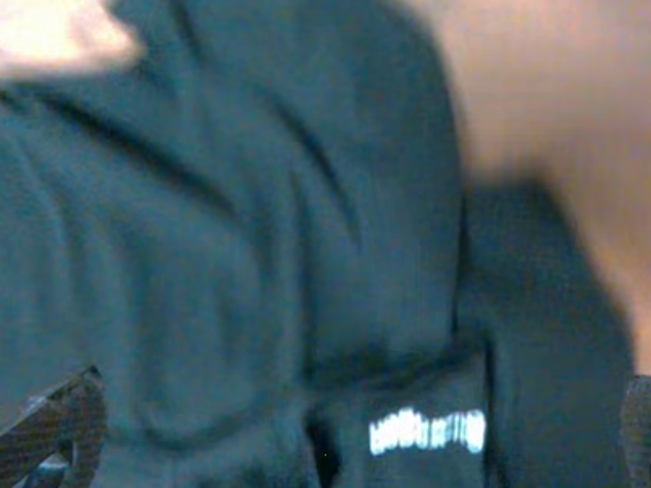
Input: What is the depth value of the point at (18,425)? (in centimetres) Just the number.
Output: 7.9
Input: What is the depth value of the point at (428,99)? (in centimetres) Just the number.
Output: 28.5
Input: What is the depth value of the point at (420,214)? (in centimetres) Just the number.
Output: 27.3
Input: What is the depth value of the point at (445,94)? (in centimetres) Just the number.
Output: 28.3
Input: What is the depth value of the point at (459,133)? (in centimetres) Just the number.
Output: 27.6
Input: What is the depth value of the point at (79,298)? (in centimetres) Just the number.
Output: 31.7
